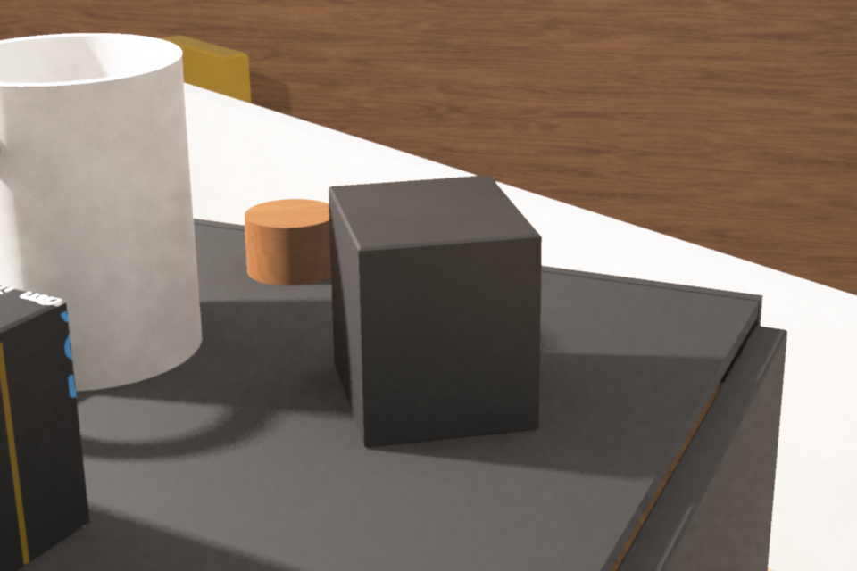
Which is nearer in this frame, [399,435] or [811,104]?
[399,435]

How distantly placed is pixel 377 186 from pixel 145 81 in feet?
0.260

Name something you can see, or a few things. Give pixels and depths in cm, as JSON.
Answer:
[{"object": "cylinder", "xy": [288, 242], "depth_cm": 55.9}]

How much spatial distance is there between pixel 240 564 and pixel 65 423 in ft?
0.192

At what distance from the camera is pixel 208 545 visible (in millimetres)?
389

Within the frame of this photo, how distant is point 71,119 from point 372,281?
10.8 centimetres

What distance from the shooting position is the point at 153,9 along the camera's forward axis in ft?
8.663

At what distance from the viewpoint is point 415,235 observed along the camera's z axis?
1.397ft

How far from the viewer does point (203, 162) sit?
129.3 centimetres

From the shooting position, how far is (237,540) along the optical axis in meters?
0.391

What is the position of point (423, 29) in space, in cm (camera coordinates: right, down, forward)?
(-0.8, -44.2, 254.9)

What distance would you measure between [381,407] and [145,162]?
0.362 feet

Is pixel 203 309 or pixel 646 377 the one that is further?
pixel 203 309

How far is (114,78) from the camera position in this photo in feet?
1.479

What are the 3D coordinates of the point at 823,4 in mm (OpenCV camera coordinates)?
(641, -457, 2394)

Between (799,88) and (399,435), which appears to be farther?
(799,88)

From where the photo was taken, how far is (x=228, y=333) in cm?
52.3

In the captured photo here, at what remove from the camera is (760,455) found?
20.45 inches
